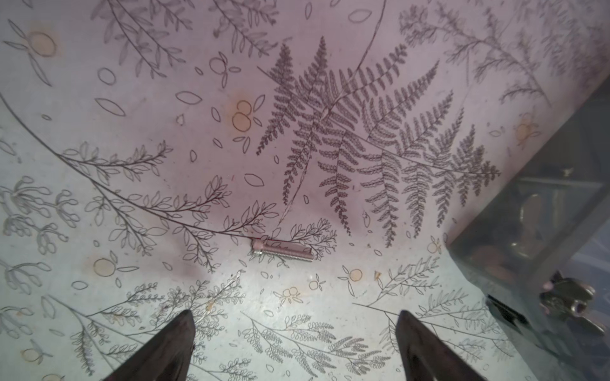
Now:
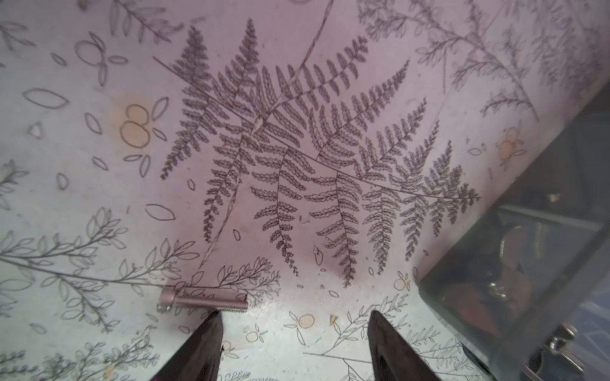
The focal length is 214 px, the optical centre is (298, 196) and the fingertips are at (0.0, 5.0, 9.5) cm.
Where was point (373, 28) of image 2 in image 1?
[410, 37]
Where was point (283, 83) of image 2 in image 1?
[344, 82]
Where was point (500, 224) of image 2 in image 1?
[519, 194]
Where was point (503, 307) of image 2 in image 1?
[524, 262]
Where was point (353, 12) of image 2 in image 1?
[396, 26]
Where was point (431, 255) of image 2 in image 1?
[459, 223]
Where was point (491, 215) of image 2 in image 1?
[511, 188]
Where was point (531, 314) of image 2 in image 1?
[546, 254]
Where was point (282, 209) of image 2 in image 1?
[340, 179]
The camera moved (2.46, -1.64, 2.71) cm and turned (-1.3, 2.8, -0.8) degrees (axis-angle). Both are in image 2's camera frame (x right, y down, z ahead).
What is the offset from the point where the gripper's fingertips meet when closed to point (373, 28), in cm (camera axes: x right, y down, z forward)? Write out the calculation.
Same point in image 1: (410, 37)
Lens distortion: small
Without the rotation = (410, 37) rotated by (1.3, -2.8, 0.8) degrees = (401, 35)
Disparity in x = 401 − 373 = 28 px
Pixels from centre = 401 − 298 = 103 px
Depth = (focal length × move right − pixels from centre × move ahead) / disparity = (214 × 2.46 − 103 × 2.71) / 28 = (526.44 − 279.13) / 28 = 247.31 / 28 = 8.8 cm
Right of the camera ≈ 3.1 cm
Down from the camera ≈ -6.5 cm
Offset = (right, down, depth) − fingertips = (3.1, -6.5, 8.8) − (0.0, 5.0, 9.5) = (3.1, -11.5, -0.7) cm
Between the fingers? no
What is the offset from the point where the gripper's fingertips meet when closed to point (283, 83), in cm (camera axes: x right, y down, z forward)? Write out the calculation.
Same point in image 1: (344, 82)
Lens distortion: small
Without the rotation = (344, 82) rotated by (1.3, -2.8, 0.8) degrees = (335, 77)
Disparity in x = 335 − 283 = 52 px
Pixels from centre = 335 − 298 = 37 px
Depth = (focal length × move right − pixels from centre × move ahead) / disparity = (214 × 2.46 − 37 × 2.71) / 52 = (526.44 − 100.27) / 52 = 426.17 / 52 = 8.2 cm
Right of the camera ≈ -0.6 cm
Down from the camera ≈ -4.1 cm
Offset = (right, down, depth) − fingertips = (-0.6, -4.1, 8.2) − (0.0, 5.0, 9.5) = (-0.6, -9.1, -1.3) cm
Between the fingers? no
